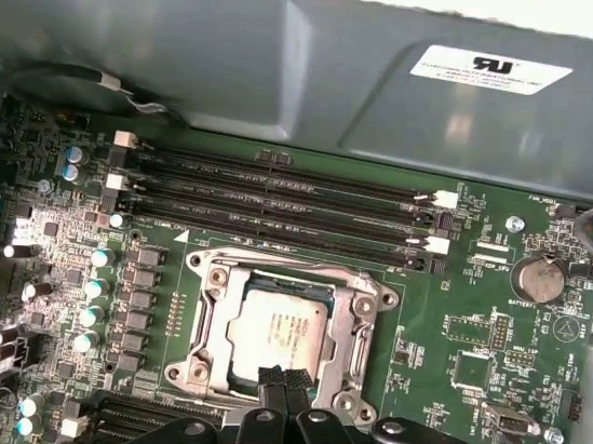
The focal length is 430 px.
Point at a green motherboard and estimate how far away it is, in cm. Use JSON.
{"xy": [473, 335], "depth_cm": 20.2}
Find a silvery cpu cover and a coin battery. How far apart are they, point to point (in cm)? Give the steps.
Silvery cpu cover: pixel (341, 330), depth ~ 19.8 cm
Coin battery: pixel (536, 278), depth ~ 19.5 cm
Difference across the image ~ 9.3 cm
Depth difference = 19.8 - 19.5 = 0.3 cm
Distance = sqrt(difference across the image**2 + depth difference**2) = sqrt(9.3**2 + 0.3**2) = 9.3 cm
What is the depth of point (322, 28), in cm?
9.5
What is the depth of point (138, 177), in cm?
20.5
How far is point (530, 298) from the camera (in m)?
0.20
